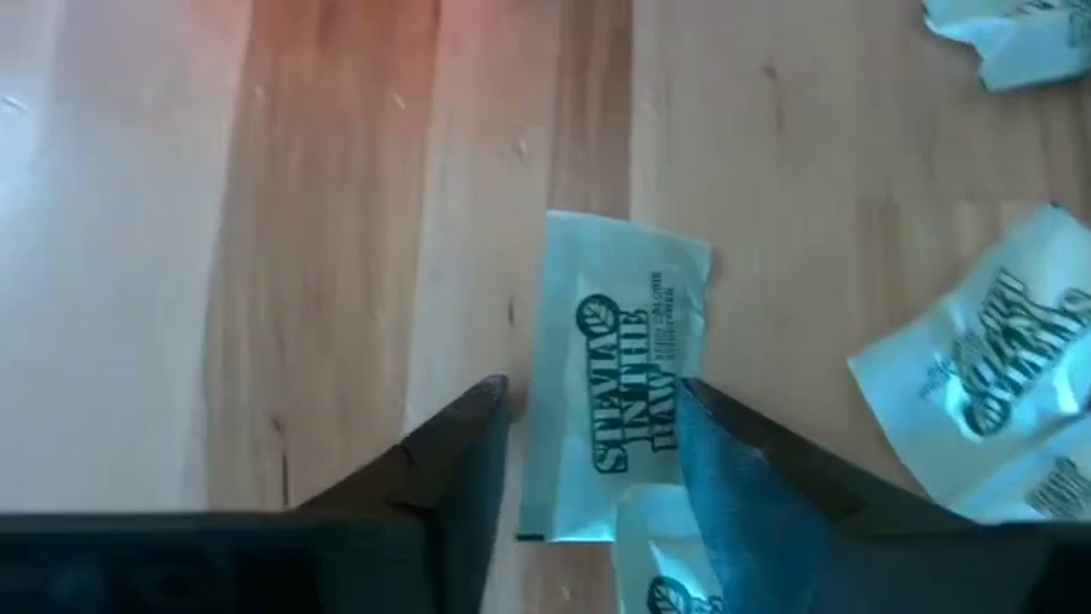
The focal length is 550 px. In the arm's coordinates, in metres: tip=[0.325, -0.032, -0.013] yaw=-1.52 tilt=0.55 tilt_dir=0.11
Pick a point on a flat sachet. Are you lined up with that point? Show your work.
Flat sachet: at (623, 341)
Where the gripper would land: (600, 407)
Offset right in the picture ≈ 0.005 m
Offset up in the picture ≈ 0.013 m
Picture right, in the arm's axes = (cos(yaw), sin(yaw)) = (cos(-1.52), sin(-1.52)) = (0.051, -0.999)
Picture up, in the arm's axes = (-sin(yaw), cos(yaw)) = (0.999, 0.051)
Move = offset right × picture right + offset up × picture up = 0.005 × (0.051, -0.999) + 0.013 × (0.999, 0.051) = (0.013, -0.004) m
Target = tip + move = (0.325, -0.032) + (0.013, -0.004) = (0.338, -0.036) m
Distance to move = √(0.013² + (-0.004)²) = 0.014 m
Lined up (within 0.02 m)? 0.014 < 0.02, so yes
